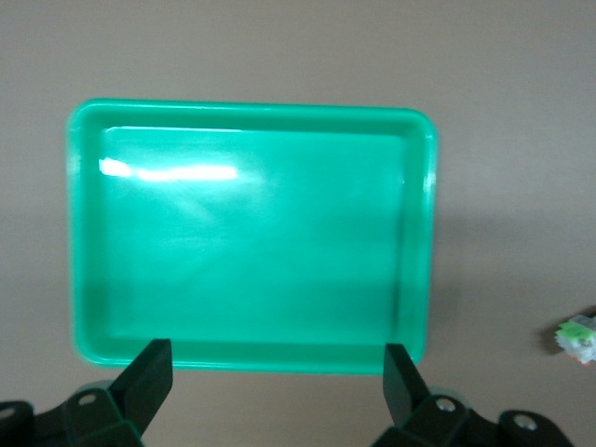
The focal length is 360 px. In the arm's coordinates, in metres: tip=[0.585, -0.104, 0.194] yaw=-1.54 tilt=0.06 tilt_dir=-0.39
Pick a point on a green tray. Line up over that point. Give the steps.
Green tray: pixel (257, 235)
Going straight down, the gripper lands at: (286, 281)
Error right in the picture ≈ -0.028 m
Error up in the picture ≈ 0.048 m
Picture right, in the arm's axes = (cos(yaw), sin(yaw)) = (cos(-1.54), sin(-1.54)) = (0.031, -1.000)
Picture up, in the arm's axes = (-sin(yaw), cos(yaw)) = (1.000, 0.031)
Move = error right · picture right + error up · picture up = -0.028 · (0.031, -1.000) + 0.048 · (1.000, 0.031) = (0.047, 0.029) m
Target = tip + move = (0.585, -0.104) + (0.047, 0.029) = (0.632, -0.075) m
Length of the move = √(0.047² + 0.029²) = 0.055 m
Lined up already (within 0.02 m)? 0.055 ≥ 0.02, so no
